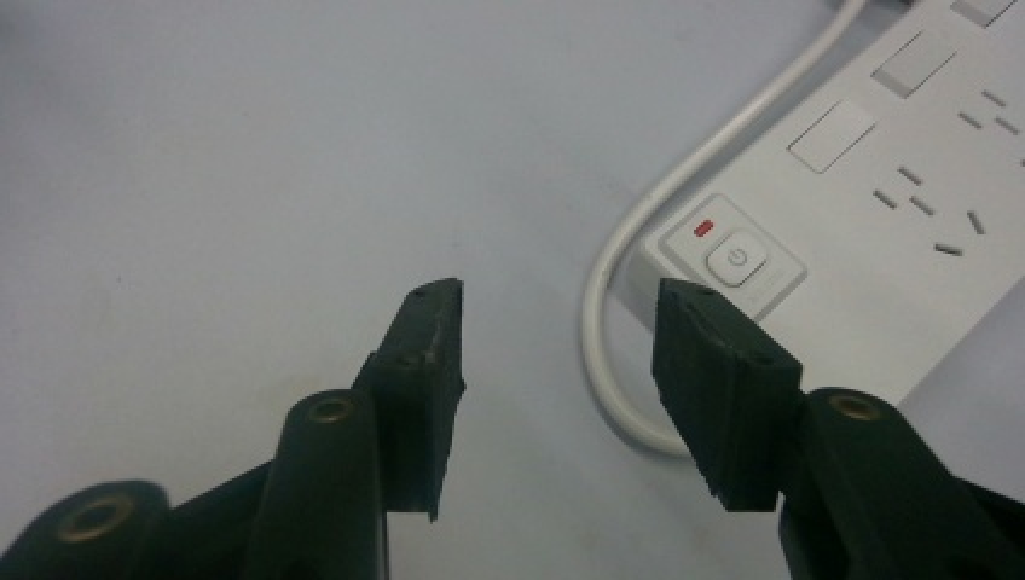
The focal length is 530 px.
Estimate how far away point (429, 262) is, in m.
0.20
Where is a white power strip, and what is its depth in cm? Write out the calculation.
Location: (852, 230)
Opposite edges: (791, 111), (974, 324)
Size in pixels = √((974 - 791)² + (324 - 111)²) = 281 px
Actual size ≈ 8.6 cm
Distance from the camera = focal length × actual size / size in pixels = 530 × 8.6 / 281 = 16.2 cm
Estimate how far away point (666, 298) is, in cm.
10.0
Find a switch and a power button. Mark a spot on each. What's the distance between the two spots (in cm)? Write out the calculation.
Switch: at (919, 59), depth ≈ 18.2 cm
Power button: at (738, 257), depth ≈ 16.3 cm
Gap in the image plane ≈ 10.1 cm
Depth gap = 18.2 - 16.3 = 1.9 cm
Straight-line distance = √(gap in the image plane² + depth gap²) = √(10.1² + 1.9²) = 10.3 cm
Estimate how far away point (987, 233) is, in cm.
16.2
